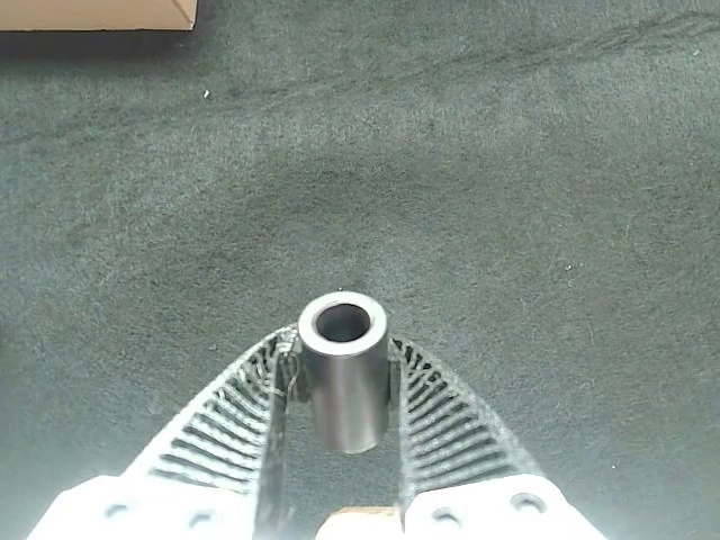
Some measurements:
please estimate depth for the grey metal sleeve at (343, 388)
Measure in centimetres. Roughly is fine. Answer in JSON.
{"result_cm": 12}
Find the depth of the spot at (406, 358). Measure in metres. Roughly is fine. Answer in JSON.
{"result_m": 0.12}
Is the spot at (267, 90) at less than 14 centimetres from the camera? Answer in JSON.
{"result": false}
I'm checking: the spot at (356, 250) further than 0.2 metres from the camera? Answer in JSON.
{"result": true}
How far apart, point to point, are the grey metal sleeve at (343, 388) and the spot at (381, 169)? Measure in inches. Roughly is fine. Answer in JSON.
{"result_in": 6}
